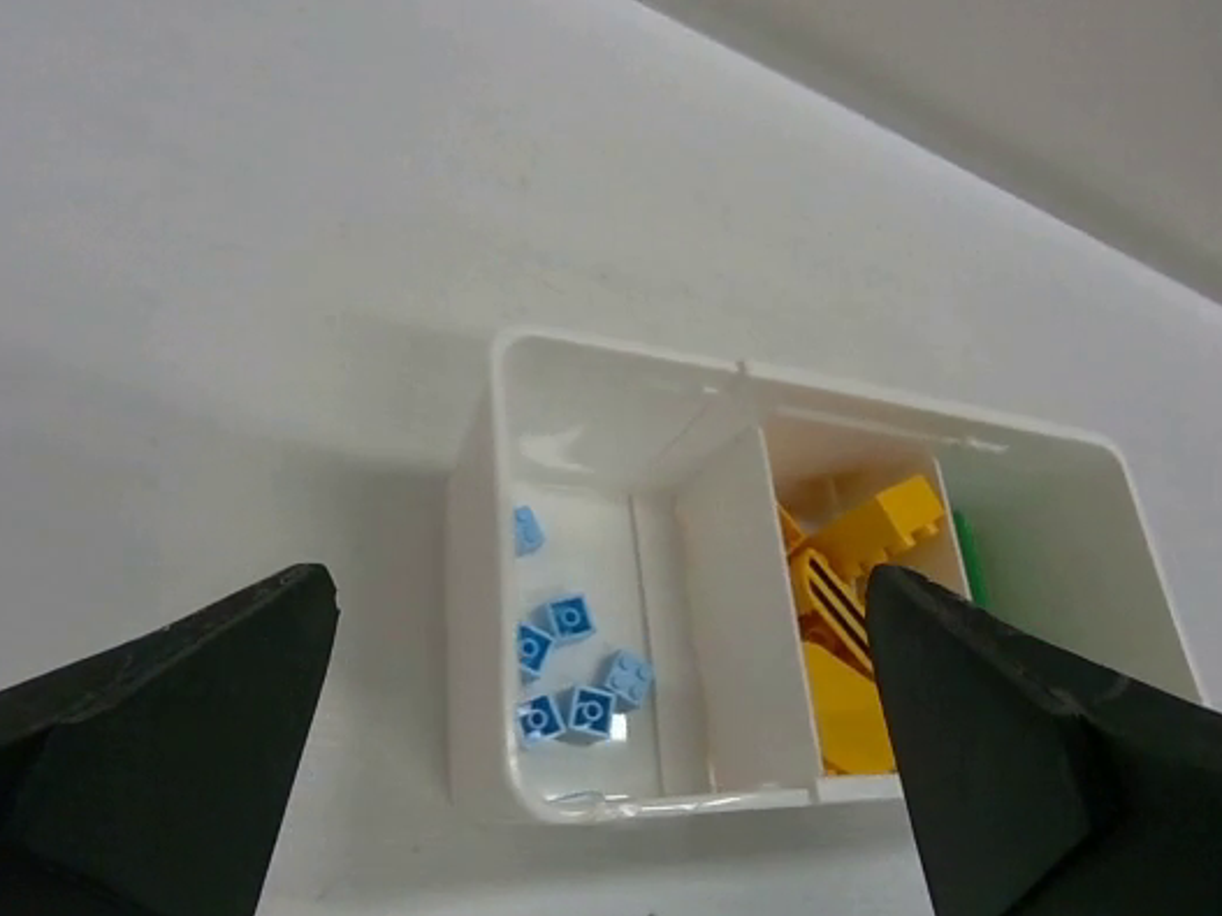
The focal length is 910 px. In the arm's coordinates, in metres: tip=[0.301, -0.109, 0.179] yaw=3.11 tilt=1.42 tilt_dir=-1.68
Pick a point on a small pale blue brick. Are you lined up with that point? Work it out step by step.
Small pale blue brick: pixel (629, 671)
Spot straight below the gripper: (378, 780)
Error right in the image ~ 0.082 m
Error up in the image ~ 0.044 m
Image right, in the arm's axes = (cos(yaw), sin(yaw)) = (cos(3.11), sin(3.11)) = (-1.000, 0.032)
Image up, in the arm's axes = (-sin(yaw), cos(yaw)) = (-0.032, -1.000)
Move = error right * image right + error up * image up = 0.082 * (-1.000, 0.032) + 0.044 * (-0.032, -1.000) = (-0.083, -0.041) m
New position = tip + move = (0.301, -0.109) + (-0.083, -0.041) = (0.218, -0.150) m
Length of the move = sqrt((-0.083)**2 + (-0.041)**2) = 0.093 m
Lined up (within 0.02 m)? 0.093 >= 0.02, so no
